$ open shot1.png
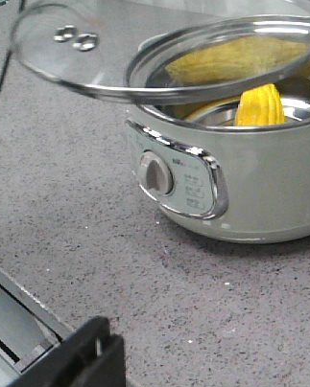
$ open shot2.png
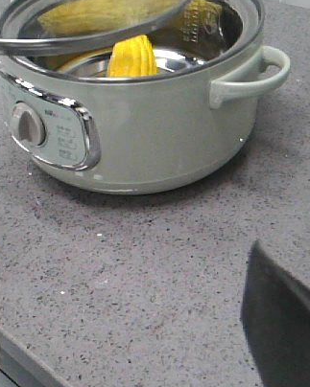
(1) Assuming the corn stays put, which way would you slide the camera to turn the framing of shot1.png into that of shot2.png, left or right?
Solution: right
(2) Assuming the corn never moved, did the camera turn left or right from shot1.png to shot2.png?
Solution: right
